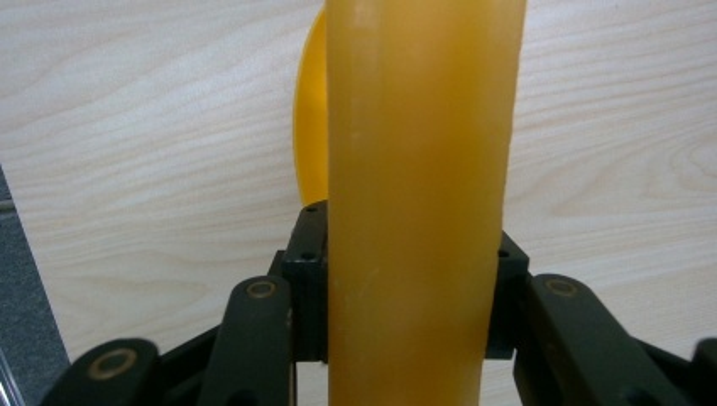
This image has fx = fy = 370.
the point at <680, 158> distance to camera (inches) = 8.5
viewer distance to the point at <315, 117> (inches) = 6.1
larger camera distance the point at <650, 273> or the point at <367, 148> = point at <650, 273>
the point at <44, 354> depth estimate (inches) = 40.1
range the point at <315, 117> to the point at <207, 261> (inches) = 4.2
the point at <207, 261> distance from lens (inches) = 8.0
